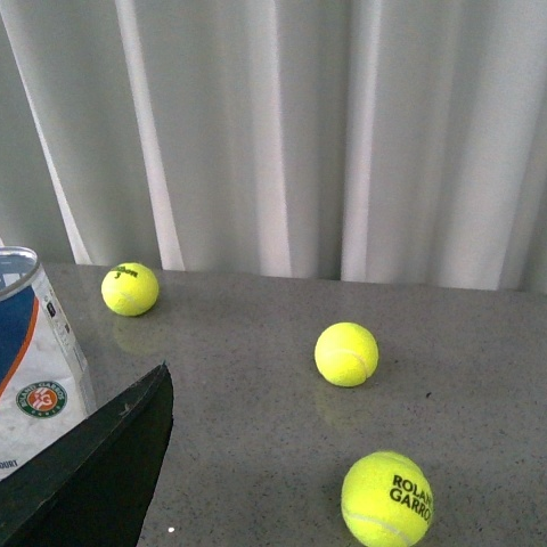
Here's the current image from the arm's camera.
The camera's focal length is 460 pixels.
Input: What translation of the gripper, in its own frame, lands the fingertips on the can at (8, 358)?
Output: 18.7 centimeters to the left / 10.0 centimeters down / 12.6 centimeters forward.
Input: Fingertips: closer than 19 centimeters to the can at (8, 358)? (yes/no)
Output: No.
